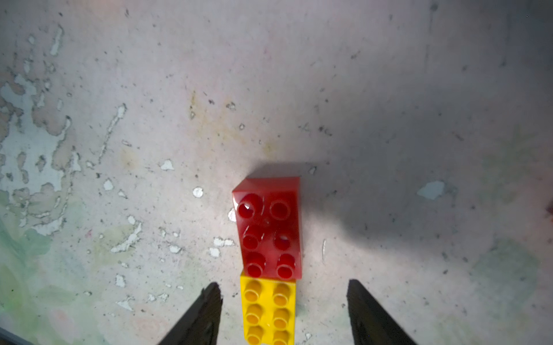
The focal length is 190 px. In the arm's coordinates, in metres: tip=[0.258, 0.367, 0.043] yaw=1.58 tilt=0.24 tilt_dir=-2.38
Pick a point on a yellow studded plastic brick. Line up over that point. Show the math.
Yellow studded plastic brick: at (270, 310)
Where the gripper would land: (282, 278)
Gap right in the image: about -0.007 m
Gap up in the image: about -0.026 m
Image right, in the arm's axes = (cos(yaw), sin(yaw)) = (cos(1.58), sin(1.58)) = (-0.009, 1.000)
Image up, in the arm's axes = (-sin(yaw), cos(yaw)) = (-1.000, -0.009)
Move = gap right * image right + gap up * image up = -0.007 * (-0.009, 1.000) + (-0.026) * (-1.000, -0.009) = (0.026, -0.007) m
New position = tip + move = (0.258, 0.367) + (0.026, -0.007) = (0.284, 0.360) m
Distance to move = sqrt(0.026^2 + (-0.007)^2) = 0.027 m
Lined up before moving (within 0.02 m)? 0.027 >= 0.02, so no
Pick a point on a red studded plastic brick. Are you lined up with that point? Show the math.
Red studded plastic brick: at (270, 230)
Where the gripper would land: (282, 278)
Gap right in the image: about -0.007 m
Gap up in the image: about 0.024 m
Image right, in the arm's axes = (cos(yaw), sin(yaw)) = (cos(1.58), sin(1.58)) = (-0.009, 1.000)
Image up, in the arm's axes = (-sin(yaw), cos(yaw)) = (-1.000, -0.009)
Move = gap right * image right + gap up * image up = -0.007 * (-0.009, 1.000) + 0.024 * (-1.000, -0.009) = (-0.024, -0.007) m
New position = tip + move = (0.258, 0.367) + (-0.024, -0.007) = (0.234, 0.360) m
Distance to move = sqrt((-0.024)^2 + (-0.007)^2) = 0.025 m
Lined up (within 0.02 m)? 0.025 >= 0.02, so no
